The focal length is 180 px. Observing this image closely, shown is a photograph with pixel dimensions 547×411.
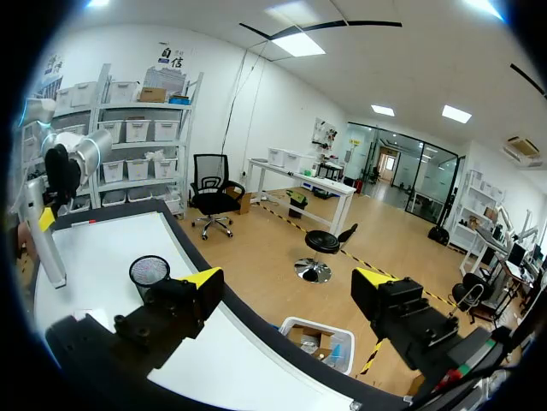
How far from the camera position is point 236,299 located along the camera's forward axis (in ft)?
1.19

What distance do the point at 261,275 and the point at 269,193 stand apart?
2.46m

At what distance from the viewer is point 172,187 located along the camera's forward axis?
6.766 ft

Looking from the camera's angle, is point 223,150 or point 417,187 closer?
point 223,150

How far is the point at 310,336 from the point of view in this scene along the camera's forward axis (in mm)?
765

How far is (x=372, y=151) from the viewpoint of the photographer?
5290 mm

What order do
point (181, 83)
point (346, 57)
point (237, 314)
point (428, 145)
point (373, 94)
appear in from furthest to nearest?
point (428, 145) > point (373, 94) > point (346, 57) > point (181, 83) > point (237, 314)

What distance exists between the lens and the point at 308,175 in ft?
7.44

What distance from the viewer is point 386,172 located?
531.6 cm

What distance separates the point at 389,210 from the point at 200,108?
16.768 feet

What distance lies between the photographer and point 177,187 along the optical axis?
212.3 centimetres

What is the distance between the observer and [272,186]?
3951 millimetres

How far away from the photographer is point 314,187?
4.58m

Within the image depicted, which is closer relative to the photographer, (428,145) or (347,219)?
(347,219)

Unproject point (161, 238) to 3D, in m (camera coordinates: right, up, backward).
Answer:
(-0.396, -0.106, -0.480)

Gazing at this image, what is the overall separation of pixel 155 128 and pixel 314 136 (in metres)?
3.85

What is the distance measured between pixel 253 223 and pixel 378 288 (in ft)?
7.95

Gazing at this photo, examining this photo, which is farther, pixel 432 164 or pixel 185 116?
pixel 432 164

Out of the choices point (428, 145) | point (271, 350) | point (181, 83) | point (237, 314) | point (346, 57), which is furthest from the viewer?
point (428, 145)

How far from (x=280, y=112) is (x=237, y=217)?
2.31 meters

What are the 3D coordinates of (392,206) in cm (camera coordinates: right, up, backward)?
(350.2, -3.3, -506.6)

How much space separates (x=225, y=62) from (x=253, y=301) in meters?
3.19

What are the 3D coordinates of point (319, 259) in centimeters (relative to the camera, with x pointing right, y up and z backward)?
(38.2, -57.9, -188.0)
